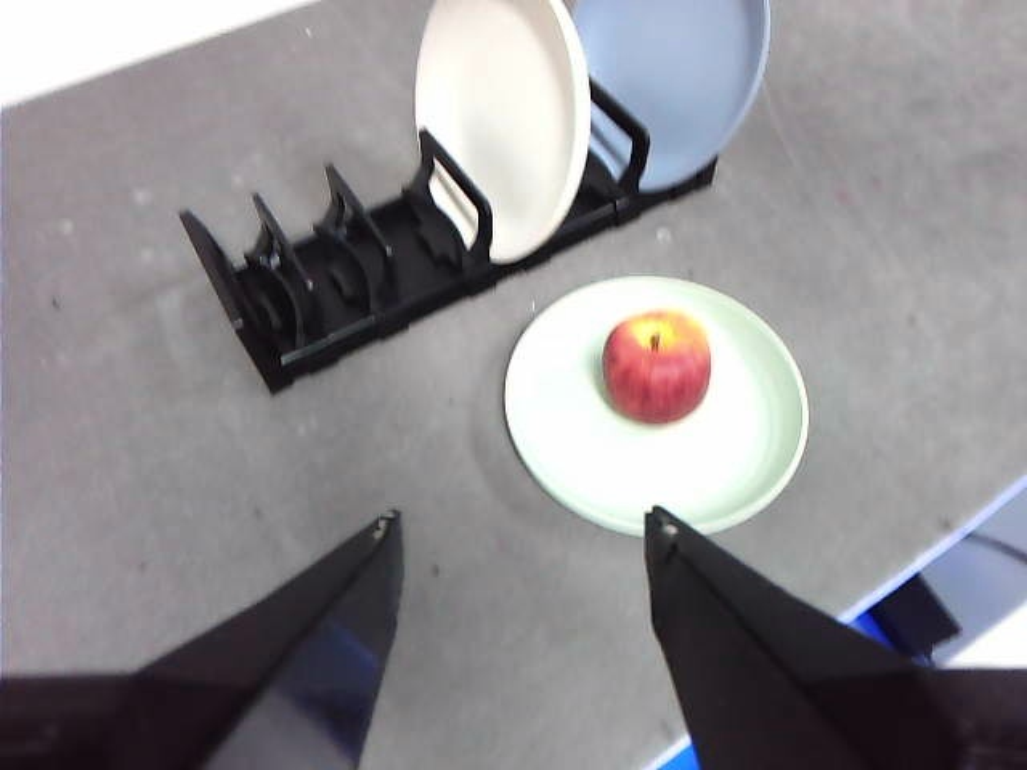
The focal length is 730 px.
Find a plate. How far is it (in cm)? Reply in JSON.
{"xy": [714, 466], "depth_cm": 48.0}
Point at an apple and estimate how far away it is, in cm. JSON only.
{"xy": [658, 348], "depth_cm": 47.0}
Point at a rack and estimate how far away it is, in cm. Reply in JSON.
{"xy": [308, 300], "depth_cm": 50.8}
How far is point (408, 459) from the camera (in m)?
0.49
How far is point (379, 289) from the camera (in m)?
0.55
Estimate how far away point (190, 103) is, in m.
0.70
